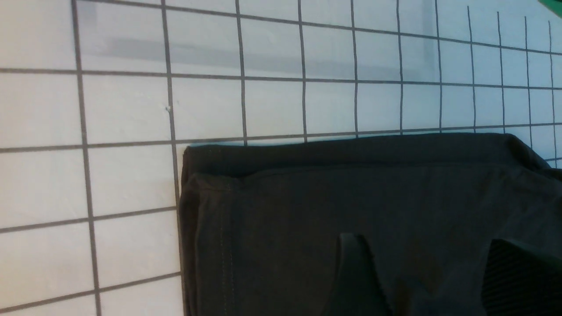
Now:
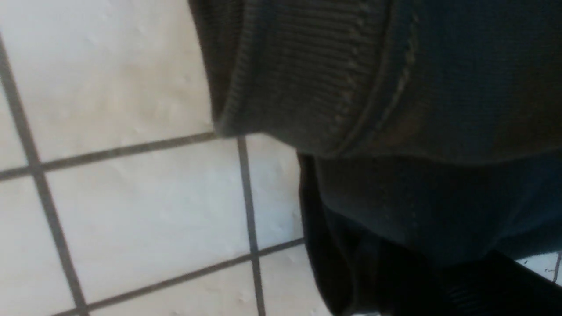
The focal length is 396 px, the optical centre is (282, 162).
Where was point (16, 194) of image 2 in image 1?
out of view
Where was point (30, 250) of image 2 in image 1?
out of view
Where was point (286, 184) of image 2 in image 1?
out of view
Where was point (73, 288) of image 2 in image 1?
out of view
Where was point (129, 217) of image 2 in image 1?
out of view
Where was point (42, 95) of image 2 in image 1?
out of view
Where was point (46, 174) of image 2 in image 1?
out of view
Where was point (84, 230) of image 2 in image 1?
out of view
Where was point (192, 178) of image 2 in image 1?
out of view
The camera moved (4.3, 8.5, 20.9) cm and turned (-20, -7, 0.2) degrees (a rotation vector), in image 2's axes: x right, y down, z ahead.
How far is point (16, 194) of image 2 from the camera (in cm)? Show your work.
Same point in image 1: out of view, so can't triangulate
Depth by eye ~ 8.6 cm
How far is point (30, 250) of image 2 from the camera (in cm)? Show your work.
Same point in image 1: out of view, so can't triangulate
Depth by eye ~ 9.1 cm
